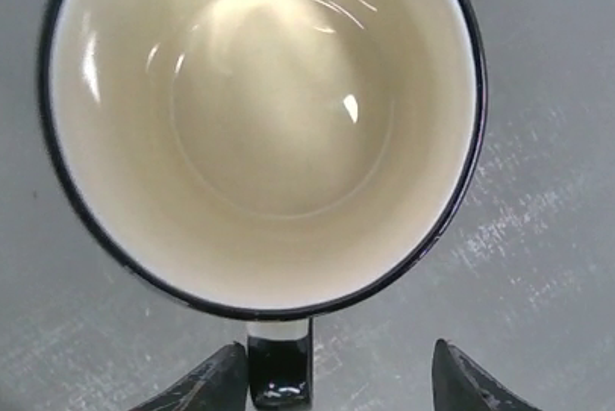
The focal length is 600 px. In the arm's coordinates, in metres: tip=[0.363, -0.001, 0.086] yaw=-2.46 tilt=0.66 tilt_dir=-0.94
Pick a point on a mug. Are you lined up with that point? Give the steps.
Mug: at (261, 76)
Where the gripper would land if it went straight down: (334, 292)
Error right in the image ≈ -0.023 m
Error up in the image ≈ 0.074 m
Image right, in the arm's axes = (cos(yaw), sin(yaw)) = (cos(-2.46), sin(-2.46)) = (-0.777, -0.630)
Image up, in the arm's axes = (-sin(yaw), cos(yaw)) = (0.630, -0.777)
Move = error right · image right + error up · image up = -0.023 · (-0.777, -0.630) + 0.074 · (0.630, -0.777) = (0.064, -0.043) m
Target = tip + move = (0.363, -0.001) + (0.064, -0.043) = (0.427, -0.044) m
Distance to move = √(0.064² + (-0.043)²) = 0.077 m
Lined up (within 0.02 m)? 0.077 ≥ 0.02, so no
